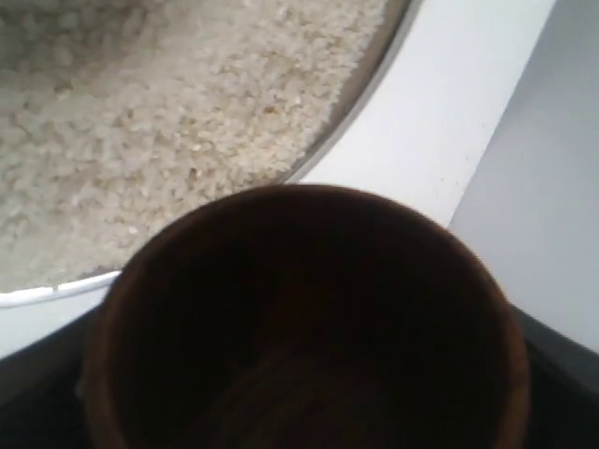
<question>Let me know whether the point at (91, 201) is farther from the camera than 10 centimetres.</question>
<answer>Yes</answer>
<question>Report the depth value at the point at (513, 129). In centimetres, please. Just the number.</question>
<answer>42.2</answer>
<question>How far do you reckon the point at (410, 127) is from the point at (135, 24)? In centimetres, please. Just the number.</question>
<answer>21.3</answer>
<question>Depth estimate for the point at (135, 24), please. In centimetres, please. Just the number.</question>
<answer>14.5</answer>
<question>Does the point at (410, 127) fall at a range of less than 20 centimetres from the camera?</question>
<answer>No</answer>
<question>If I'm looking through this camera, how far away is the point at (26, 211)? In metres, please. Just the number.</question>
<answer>0.151</answer>
